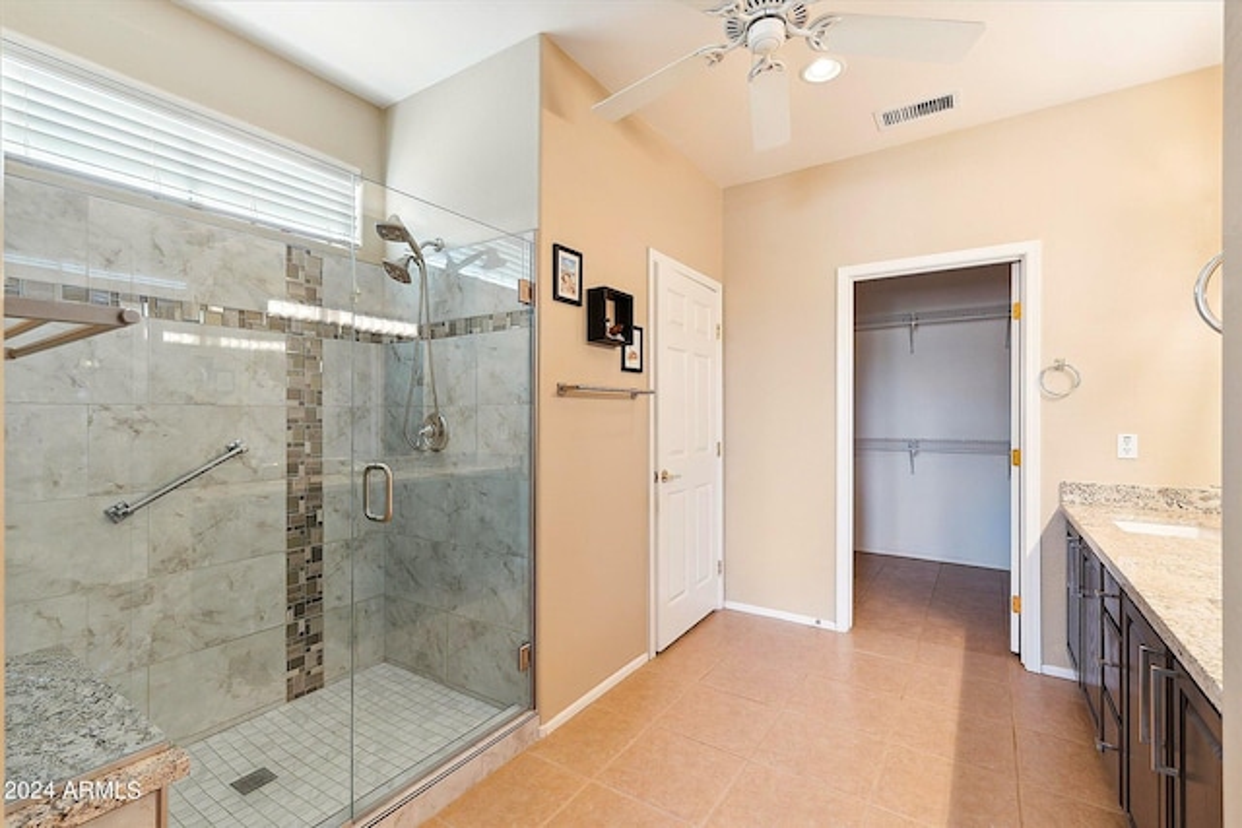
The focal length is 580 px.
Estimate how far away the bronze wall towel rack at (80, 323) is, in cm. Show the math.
Edges: (4, 317), (141, 317)
Physical size ≈ 20.8 cm
Apparent size = 141 - 4 = 137 px
Distance = focal length × physical size / apparent size = 580 × 20.8 / 137 = 88.1 cm
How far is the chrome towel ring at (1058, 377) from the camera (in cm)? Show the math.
Edges: (1038, 379), (1082, 379)
Physical size ≈ 21.5 cm
Apparent size = 1082 - 1038 = 44 px
Distance = focal length × physical size / apparent size = 580 × 21.5 / 44 = 283.4 cm
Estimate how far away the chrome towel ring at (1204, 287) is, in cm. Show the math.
Edges: (1220, 251), (1220, 335)
Physical size ≈ 24.1 cm
Apparent size = 335 - 251 = 84 px
Distance = focal length × physical size / apparent size = 580 × 24.1 / 84 = 166.4 cm
